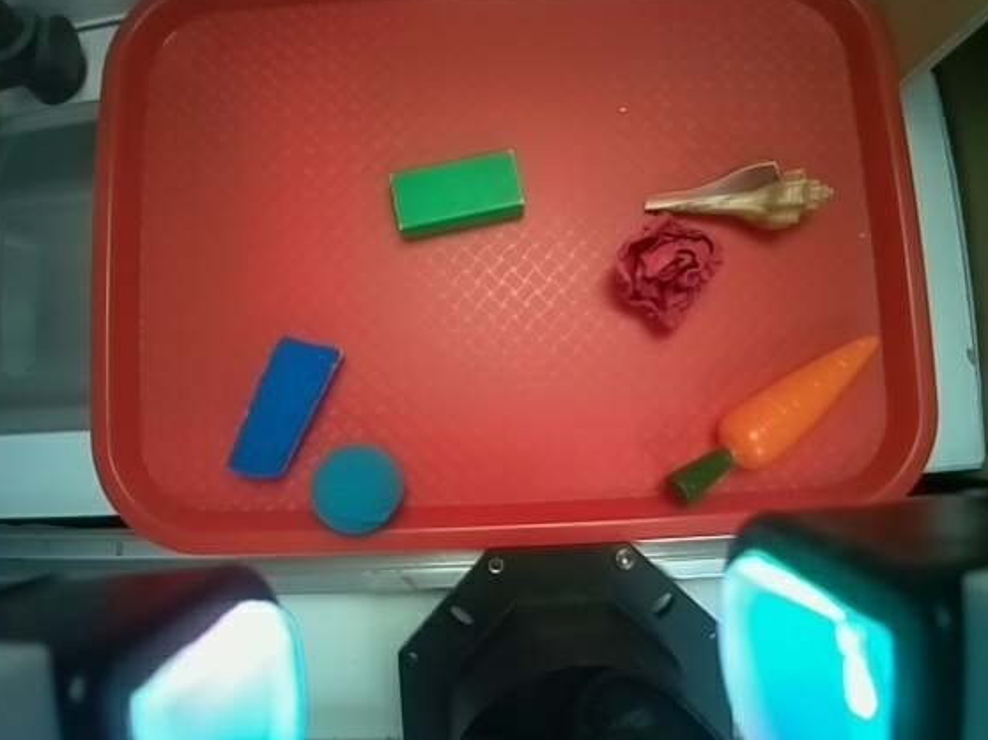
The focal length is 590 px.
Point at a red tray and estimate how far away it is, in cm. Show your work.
Position in the image: (512, 34)
Endpoints: (94, 257), (921, 257)
Span in pixels = 921 - 94 = 827 px
Real span ≈ 40.9 cm
Depth = focal length × real span / span in pixels = 590 × 40.9 / 827 = 29.2 cm
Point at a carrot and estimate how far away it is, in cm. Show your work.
Position in the image: (785, 418)
Endpoints: (756, 393), (798, 439)
Span in pixels = √((798 - 756)² + (439 - 393)²) = 62 px
Real span ≈ 2.9 cm
Depth = focal length × real span / span in pixels = 590 × 2.9 / 62 = 27.6 cm
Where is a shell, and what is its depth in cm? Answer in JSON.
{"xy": [744, 193], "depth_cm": 28.4}
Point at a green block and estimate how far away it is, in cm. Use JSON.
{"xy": [454, 193], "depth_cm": 28.2}
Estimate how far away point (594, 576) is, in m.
0.26
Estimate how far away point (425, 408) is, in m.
0.28
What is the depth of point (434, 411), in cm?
28.4
